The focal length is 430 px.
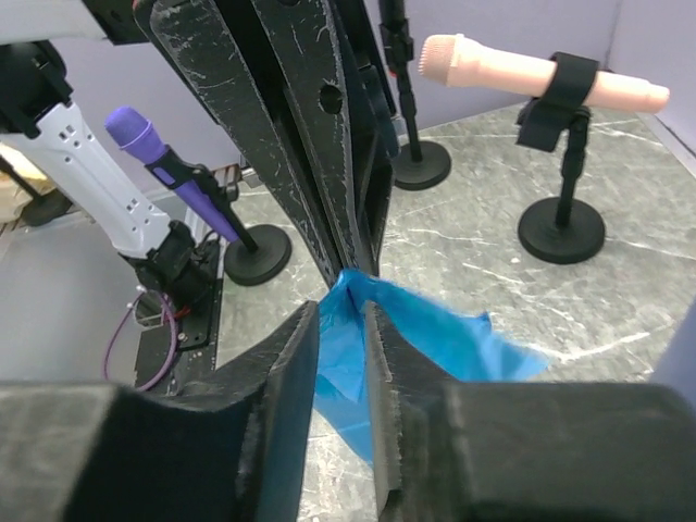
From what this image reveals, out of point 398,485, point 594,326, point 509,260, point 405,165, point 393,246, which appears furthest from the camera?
point 405,165

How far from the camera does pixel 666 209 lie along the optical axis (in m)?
0.57

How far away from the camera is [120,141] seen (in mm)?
501

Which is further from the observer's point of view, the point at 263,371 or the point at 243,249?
the point at 243,249

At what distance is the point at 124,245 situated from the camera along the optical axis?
52.9cm

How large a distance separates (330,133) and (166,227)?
47.9 centimetres

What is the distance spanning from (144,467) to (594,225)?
0.62m

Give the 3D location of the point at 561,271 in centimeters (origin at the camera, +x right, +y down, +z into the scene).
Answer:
(26.6, 1.7, 55.0)

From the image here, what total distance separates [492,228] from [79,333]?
668 millimetres

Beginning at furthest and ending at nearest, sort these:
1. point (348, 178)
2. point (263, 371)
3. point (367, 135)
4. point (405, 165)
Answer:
point (405, 165), point (367, 135), point (348, 178), point (263, 371)

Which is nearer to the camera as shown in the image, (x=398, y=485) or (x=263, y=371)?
(x=398, y=485)

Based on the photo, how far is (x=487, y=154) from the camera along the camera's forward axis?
70.9cm

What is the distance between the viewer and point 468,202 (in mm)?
657

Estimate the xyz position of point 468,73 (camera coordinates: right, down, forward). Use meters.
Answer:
(0.108, -0.178, 0.408)

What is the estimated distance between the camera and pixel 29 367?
0.67m

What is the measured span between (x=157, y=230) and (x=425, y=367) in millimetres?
531

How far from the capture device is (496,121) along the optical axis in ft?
2.47

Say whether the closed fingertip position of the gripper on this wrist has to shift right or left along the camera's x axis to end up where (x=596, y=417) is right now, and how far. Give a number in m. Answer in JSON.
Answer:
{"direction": "right", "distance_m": 0.024}

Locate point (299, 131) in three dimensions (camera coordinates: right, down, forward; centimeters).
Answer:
(-1.9, -4.3, 14.6)

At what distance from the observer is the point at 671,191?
0.58 m

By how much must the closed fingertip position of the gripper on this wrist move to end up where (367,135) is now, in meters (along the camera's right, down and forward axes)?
(0.010, -0.070, 0.030)

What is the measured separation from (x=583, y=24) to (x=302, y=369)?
2.747 feet

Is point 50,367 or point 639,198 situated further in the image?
point 50,367

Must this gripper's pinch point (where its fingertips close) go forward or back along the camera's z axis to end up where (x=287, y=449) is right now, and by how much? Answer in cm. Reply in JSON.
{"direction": "back", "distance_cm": 5.1}

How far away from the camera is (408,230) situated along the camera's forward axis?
654mm

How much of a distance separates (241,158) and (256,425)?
0.83 meters

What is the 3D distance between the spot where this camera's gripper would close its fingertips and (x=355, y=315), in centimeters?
1.8
